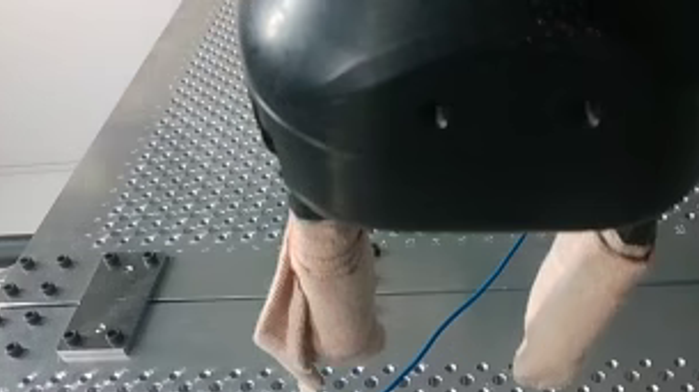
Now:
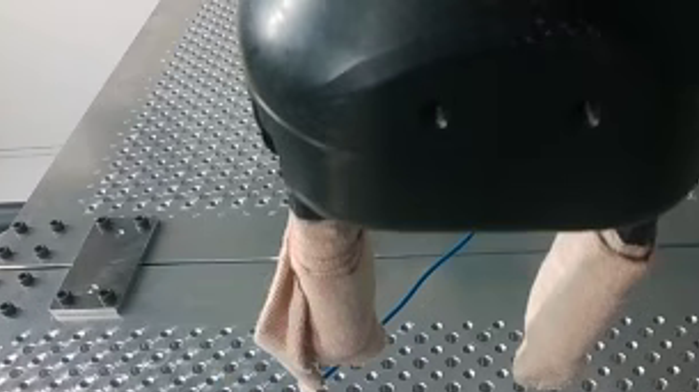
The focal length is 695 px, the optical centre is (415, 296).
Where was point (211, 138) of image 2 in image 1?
[220, 169]
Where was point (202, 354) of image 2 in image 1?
out of view
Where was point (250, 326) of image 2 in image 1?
[260, 366]
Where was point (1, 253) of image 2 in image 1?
[7, 290]
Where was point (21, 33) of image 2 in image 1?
[29, 51]
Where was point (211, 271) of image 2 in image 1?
[221, 309]
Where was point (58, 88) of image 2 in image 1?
[65, 105]
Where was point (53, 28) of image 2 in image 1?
[61, 46]
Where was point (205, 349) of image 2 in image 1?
out of view
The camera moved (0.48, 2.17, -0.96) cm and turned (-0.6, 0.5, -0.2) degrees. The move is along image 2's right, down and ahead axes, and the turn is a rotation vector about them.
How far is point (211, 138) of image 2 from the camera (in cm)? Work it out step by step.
Same point in image 1: (220, 169)
Lens distortion: small
With the camera's turn undone = (220, 169) rotated by (0.6, -0.5, 0.2) degrees = (214, 160)
Disparity in y = 160 - 138 = 22 px
Pixels from centre = 160 - 296 = -136 px
Depth = (focal length * move down - pixels from centre * move ahead) / disparity = (695 * 2.17 - (-136) * (-0.96)) / 22 = (1508.15 - 130.56) / 22 = 1377.59 / 22 = 62.6 cm
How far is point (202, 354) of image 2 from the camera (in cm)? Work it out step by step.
Same point in image 1: out of view, so can't triangulate
Estimated depth ~ 44.9 cm
